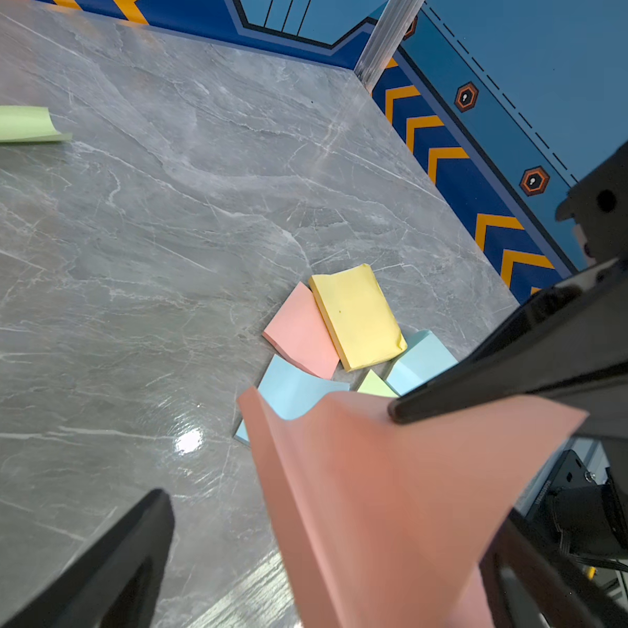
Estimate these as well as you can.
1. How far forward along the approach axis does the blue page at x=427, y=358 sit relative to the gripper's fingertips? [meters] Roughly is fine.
about 0.25 m
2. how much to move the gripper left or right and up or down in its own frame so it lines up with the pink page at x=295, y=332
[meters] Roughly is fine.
0.03 m to the left, 0.09 m down
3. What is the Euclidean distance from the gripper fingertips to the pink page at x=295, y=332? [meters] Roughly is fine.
about 0.25 m
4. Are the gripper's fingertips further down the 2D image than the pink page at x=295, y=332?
yes
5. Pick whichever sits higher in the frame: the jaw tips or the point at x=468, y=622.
the jaw tips
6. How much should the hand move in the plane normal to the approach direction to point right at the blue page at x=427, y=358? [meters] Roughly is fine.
0.11 m to the right, 0.13 m down
